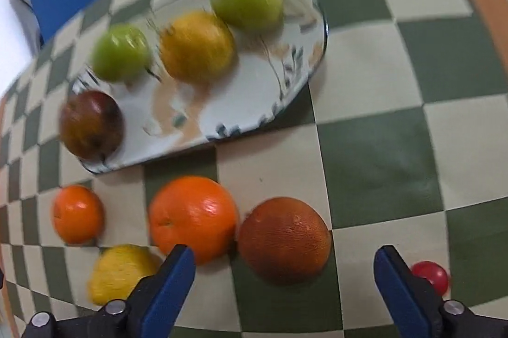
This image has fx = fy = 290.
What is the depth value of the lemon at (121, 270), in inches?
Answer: 7.0
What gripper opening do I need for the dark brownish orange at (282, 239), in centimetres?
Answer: 5.3
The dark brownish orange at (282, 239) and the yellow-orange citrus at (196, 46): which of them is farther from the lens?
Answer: yellow-orange citrus
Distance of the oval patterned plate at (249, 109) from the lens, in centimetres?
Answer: 20.4
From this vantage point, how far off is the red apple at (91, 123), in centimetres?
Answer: 20.0
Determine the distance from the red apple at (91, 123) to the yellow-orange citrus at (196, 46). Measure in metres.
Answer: 0.114
